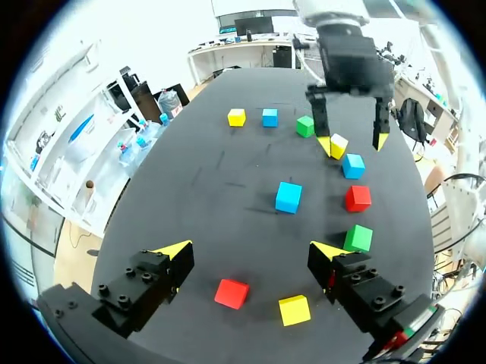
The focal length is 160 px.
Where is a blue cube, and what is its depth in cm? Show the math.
Pixel: (289, 192)
Opposite edges: (284, 210), (291, 183)
Apparent span = √((291 - 284)² + (210 - 183)²) = 28 px
Real span ≈ 3.8 cm
Depth = focal length · real span / apparent span = 160 · 3.8 / 28 = 21.7 cm
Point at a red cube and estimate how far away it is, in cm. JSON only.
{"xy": [231, 292], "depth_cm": 14.7}
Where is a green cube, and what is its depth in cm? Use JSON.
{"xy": [306, 121], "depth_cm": 28.4}
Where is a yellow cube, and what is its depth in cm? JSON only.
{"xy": [294, 307], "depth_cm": 13.0}
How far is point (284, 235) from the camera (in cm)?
20.6
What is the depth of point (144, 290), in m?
0.045
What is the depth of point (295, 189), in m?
0.209
